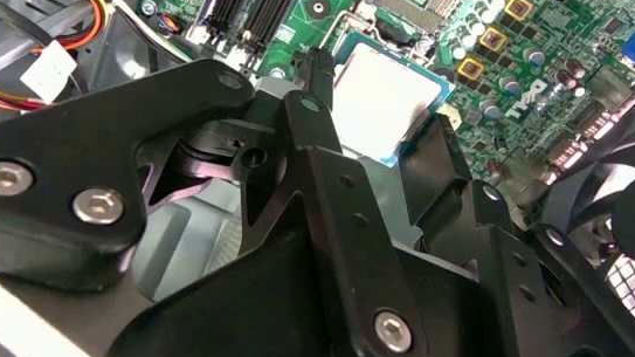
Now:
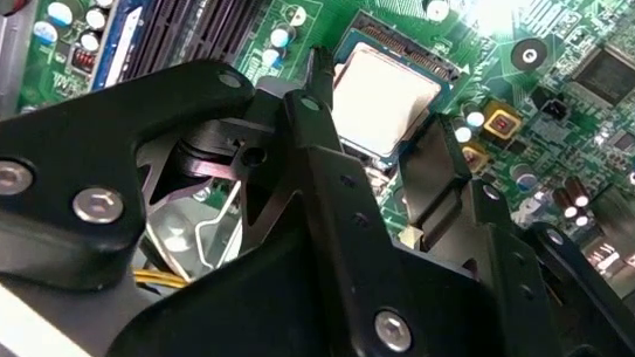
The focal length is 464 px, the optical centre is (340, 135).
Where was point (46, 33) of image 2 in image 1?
out of view
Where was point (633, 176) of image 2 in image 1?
[619, 56]
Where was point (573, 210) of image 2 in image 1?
[573, 82]
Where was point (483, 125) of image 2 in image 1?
[504, 9]
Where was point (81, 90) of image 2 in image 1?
out of view
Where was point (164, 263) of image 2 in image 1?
hidden
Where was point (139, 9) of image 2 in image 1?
out of view
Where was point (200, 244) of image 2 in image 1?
hidden
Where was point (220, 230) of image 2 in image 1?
hidden
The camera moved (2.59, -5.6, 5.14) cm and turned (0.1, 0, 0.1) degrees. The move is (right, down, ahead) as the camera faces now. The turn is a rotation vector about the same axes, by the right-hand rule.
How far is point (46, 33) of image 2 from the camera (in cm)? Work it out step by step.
Match in image 1: out of view, so can't triangulate
Depth by eye: about 15.5 cm
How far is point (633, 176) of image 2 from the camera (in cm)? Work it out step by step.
Match in image 1: (619, 56)
Lens distortion: small
Corrected for the turn = (619, 56) rotated by (-0.1, 0, -0.1) degrees = (619, 56)
Disparity in y = 56 - 176 = -120 px
Pixels from centre = 56 - 135 = -79 px
Depth = (focal length * move down - pixels from centre * move ahead) / disparity = (464 * (-5.6) - (-79) * 5.14) / (-120) = (-2598.4 - (-406.06)) / (-120) = -2192.34 / (-120) = 18.3 cm
